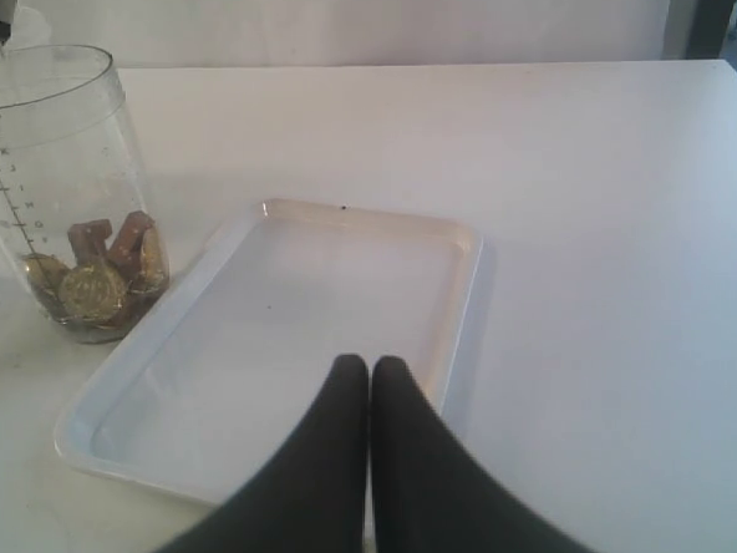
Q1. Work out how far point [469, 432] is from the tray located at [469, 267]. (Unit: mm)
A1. roughly 116 mm

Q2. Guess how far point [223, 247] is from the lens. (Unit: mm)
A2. I'd say 396 mm.

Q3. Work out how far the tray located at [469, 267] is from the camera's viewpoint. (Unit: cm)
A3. The tray located at [469, 267] sits about 36.6 cm away.

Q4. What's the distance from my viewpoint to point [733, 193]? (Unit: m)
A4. It's 0.419 m away.

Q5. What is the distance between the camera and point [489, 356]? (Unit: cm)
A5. Around 31.5 cm.

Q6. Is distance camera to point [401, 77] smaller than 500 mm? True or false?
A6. false

